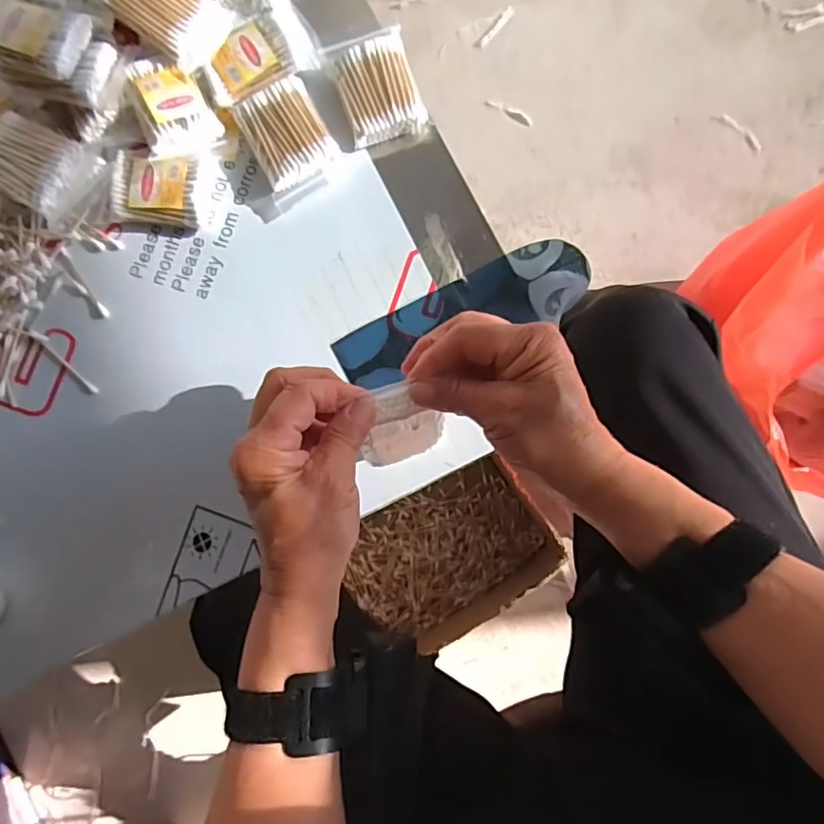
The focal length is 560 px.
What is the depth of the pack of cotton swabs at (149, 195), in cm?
43.6
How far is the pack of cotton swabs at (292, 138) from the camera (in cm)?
43.2
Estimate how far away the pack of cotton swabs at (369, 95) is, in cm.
43.4
